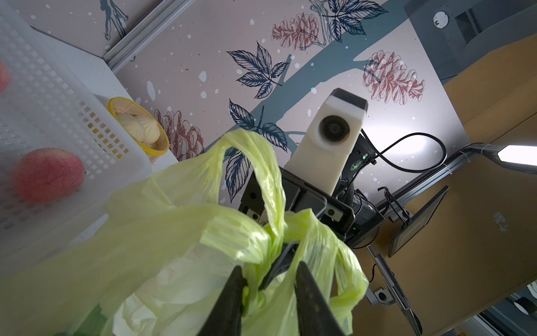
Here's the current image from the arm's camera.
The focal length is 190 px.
TCP to the white basket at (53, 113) along tool axis:
9.7 in
Image-frame vertical shift to point the gripper at the white basket:
Up
L/R of the white basket w.r.t. gripper:
Left
